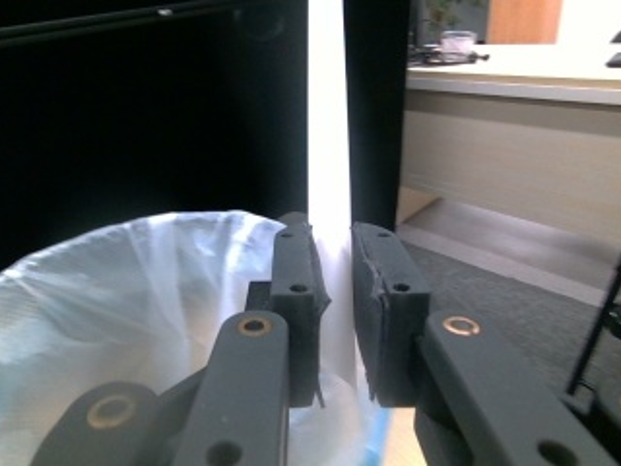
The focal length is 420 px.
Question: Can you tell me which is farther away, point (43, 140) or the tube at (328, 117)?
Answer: point (43, 140)

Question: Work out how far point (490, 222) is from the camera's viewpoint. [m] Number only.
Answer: 2.09

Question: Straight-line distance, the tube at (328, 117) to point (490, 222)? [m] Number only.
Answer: 2.14

